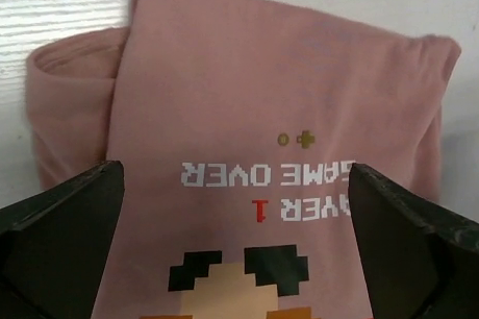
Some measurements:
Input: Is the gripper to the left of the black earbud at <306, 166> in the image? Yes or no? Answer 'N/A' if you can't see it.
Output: N/A
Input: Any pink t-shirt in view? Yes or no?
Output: yes
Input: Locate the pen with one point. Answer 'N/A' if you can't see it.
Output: N/A
